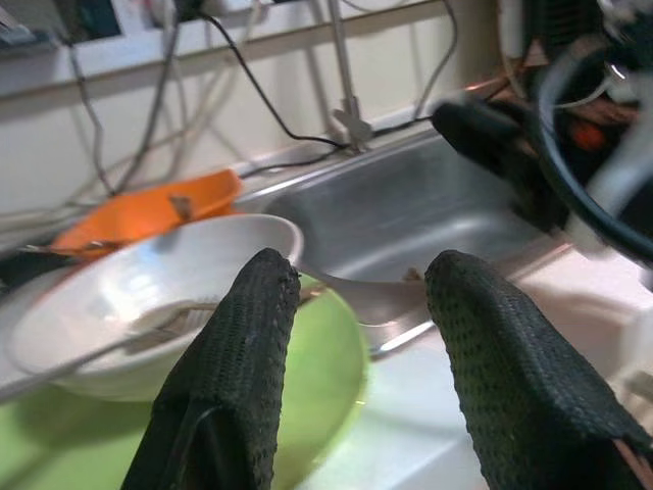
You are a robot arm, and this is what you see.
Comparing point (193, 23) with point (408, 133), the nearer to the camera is point (193, 23).
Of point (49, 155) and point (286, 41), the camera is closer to point (49, 155).
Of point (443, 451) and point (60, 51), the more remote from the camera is point (60, 51).
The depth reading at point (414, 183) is 70.9 cm.
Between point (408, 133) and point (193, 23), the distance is 39.7 cm.
